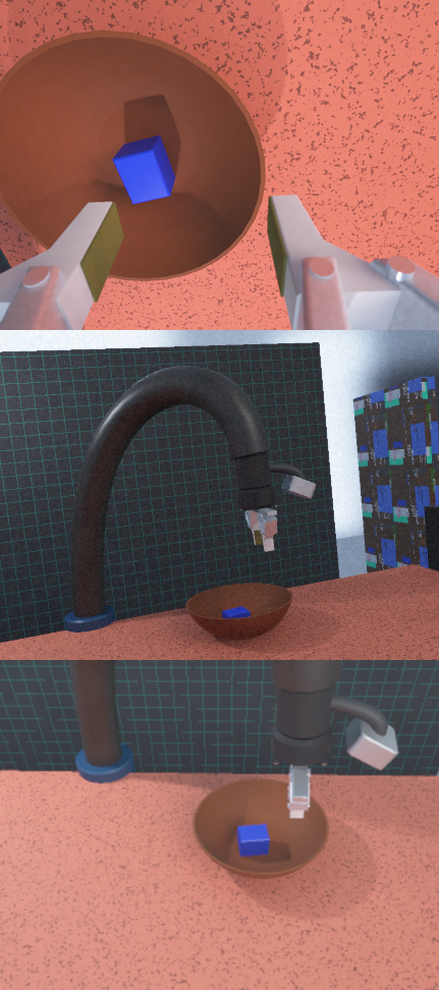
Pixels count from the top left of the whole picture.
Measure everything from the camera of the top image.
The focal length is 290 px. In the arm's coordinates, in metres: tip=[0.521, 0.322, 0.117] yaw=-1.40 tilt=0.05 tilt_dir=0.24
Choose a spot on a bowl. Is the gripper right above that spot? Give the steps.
Bowl: pixel (110, 109)
Going straight down, the gripper lands at: (208, 108)
Offset right in the image ≈ -0.072 m
Offset up in the image ≈ -0.002 m
Image right, in the arm's axes = (cos(yaw), sin(yaw)) = (cos(-1.40), sin(-1.40)) = (0.170, -0.985)
Image up, in the arm's axes = (-sin(yaw), cos(yaw)) = (0.985, 0.170)
Move = offset right × image right + offset up × image up = -0.072 × (0.170, -0.985) + (-0.002) × (0.985, 0.170) = (-0.014, 0.071) m
Goal = tip + move = (0.521, 0.322) + (-0.014, 0.071) = (0.507, 0.393) m
Distance to move = √((-0.014)² + 0.071²) = 0.072 m
Lined up (within 0.02 m)? 0.072 ≥ 0.02, so no
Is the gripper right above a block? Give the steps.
Block: pixel (144, 170)
Going straight down, the gripper lands at: (208, 108)
Offset right in the image ≈ -0.045 m
Offset up in the image ≈ -0.037 m
Image right, in the arm's axes = (cos(yaw), sin(yaw)) = (cos(-1.40), sin(-1.40)) = (0.170, -0.985)
Image up, in the arm's axes = (-sin(yaw), cos(yaw)) = (0.985, 0.170)
Move = offset right × image right + offset up × image up = -0.045 × (0.170, -0.985) + (-0.037) × (0.985, 0.170) = (-0.044, 0.038) m
Goal = tip + move = (0.521, 0.322) + (-0.044, 0.038) = (0.477, 0.360) m
Distance to move = √((-0.044)² + 0.038²) = 0.058 m
Lined up (within 0.02 m)? 0.058 ≥ 0.02, so no
